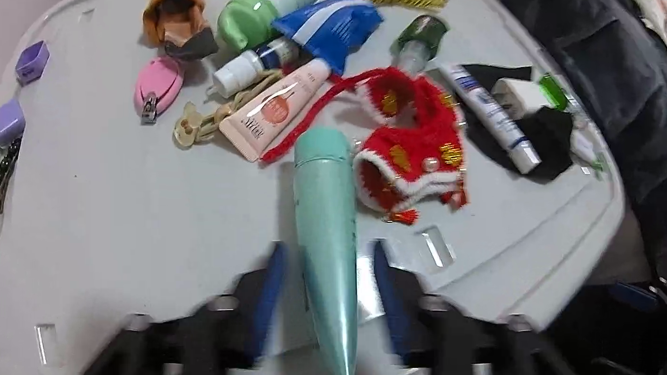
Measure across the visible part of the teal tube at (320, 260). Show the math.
True size ≈ 2.3 cm
Endpoints: (301, 261), (356, 260)
Apparent size = √((356 - 301)² + (261 - 260)²) = 55 px
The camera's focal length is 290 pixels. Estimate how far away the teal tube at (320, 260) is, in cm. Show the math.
Distance = focal length × true size / apparent size = 290 × 2.3 / 55 = 12.1 cm
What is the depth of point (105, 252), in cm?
11.4
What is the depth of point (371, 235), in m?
0.15
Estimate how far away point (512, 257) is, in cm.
15.9
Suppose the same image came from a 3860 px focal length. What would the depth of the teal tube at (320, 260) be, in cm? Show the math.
Distance = focal length × true size / apparent size = 3860 × 2.3 / 55 = 161.4 cm
